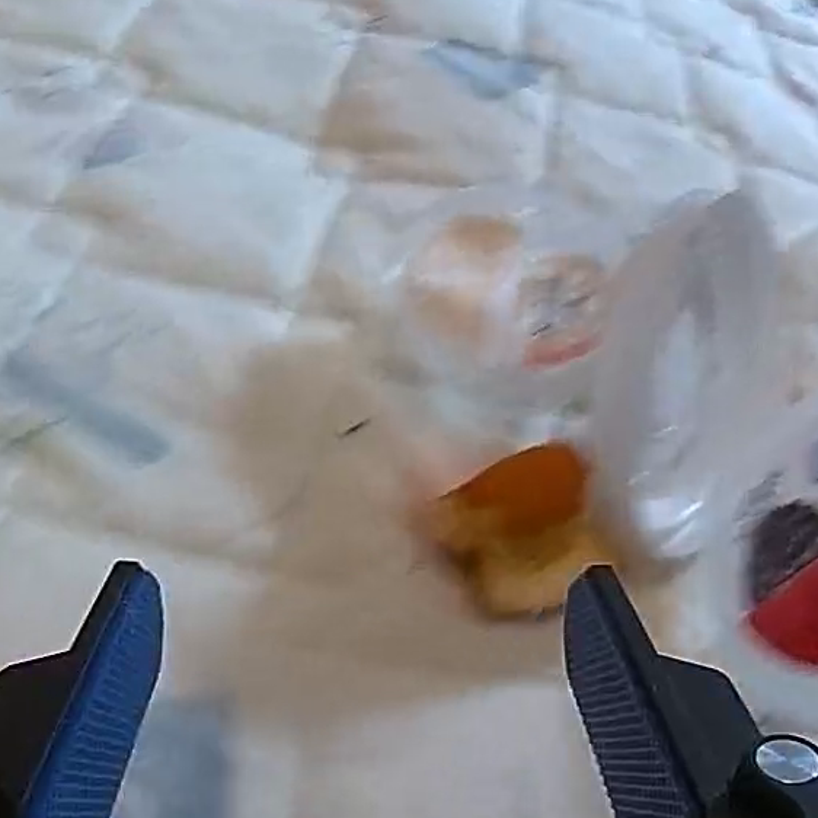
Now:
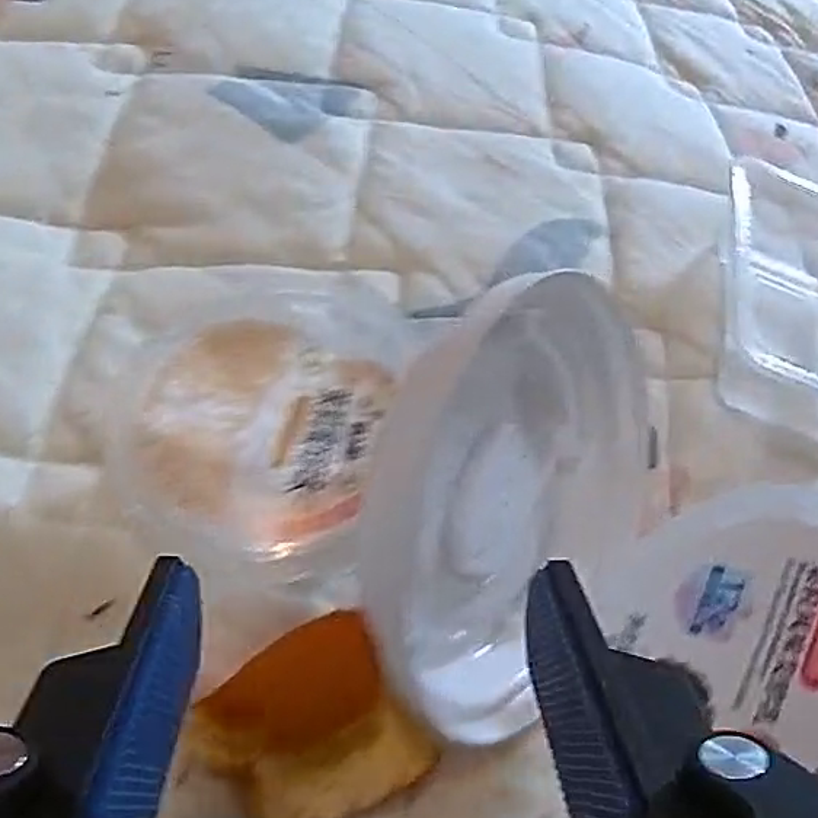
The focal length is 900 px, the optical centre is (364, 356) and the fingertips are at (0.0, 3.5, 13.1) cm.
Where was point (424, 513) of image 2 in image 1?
[620, 376]
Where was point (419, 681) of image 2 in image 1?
[613, 504]
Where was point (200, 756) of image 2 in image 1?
[441, 539]
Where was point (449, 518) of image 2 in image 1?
[639, 382]
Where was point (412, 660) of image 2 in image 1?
[608, 485]
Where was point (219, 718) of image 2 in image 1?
[465, 504]
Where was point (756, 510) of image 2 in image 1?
out of view
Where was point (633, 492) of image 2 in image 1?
[770, 384]
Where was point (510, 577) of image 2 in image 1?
[680, 434]
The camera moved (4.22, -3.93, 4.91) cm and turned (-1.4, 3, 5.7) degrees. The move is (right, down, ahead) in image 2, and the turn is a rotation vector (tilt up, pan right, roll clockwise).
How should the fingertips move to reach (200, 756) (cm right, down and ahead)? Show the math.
Same point in image 1: (441, 539)
Lens distortion: too large to triangulate
Depth ≈ 15.3 cm
Right of the camera ≈ -3.0 cm
Down from the camera ≈ 7.4 cm
From the fingertips = (right, down, depth) - fingertips = (-3.0, 7.4, 15.3) - (0.0, 3.5, 13.1) = (-3.0, 3.9, 2.2) cm
Between the fingers? no
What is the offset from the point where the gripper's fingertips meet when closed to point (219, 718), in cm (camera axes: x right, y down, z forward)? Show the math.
Same point in image 1: (465, 504)
Lens distortion: too large to triangulate
Depth ≈ 15.3 cm
Right of the camera ≈ -2.7 cm
Down from the camera ≈ 6.6 cm
From the fingertips = (right, down, depth) - fingertips = (-2.7, 6.6, 15.3) - (0.0, 3.5, 13.1) = (-2.7, 3.1, 2.2) cm
Between the fingers? no
